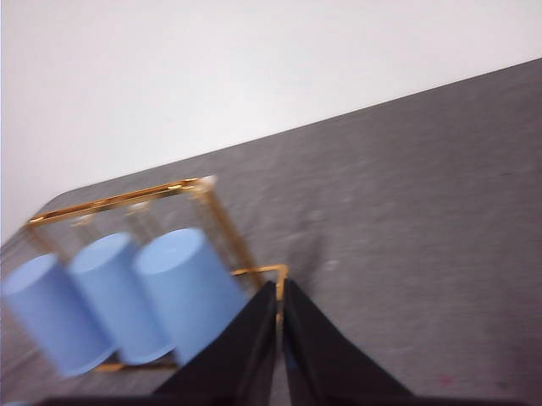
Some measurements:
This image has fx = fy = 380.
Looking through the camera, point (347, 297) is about 15.0 inches away.
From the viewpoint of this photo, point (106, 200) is 14.4 inches away.
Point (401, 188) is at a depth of 19.0 inches.
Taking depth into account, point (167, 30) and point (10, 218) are 31.1 inches apart.
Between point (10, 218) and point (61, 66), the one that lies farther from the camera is point (10, 218).
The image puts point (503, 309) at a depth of 12.2 inches.
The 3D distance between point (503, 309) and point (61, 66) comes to 34.7 inches.
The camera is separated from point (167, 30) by 28.0 inches.
